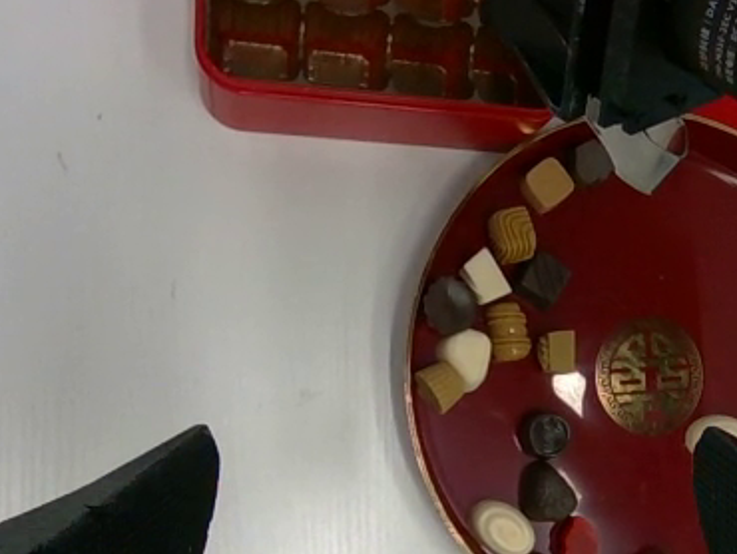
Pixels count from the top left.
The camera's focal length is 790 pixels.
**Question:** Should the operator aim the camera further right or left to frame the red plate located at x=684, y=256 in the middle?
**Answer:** right

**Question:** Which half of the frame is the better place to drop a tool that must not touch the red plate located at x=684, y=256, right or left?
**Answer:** left

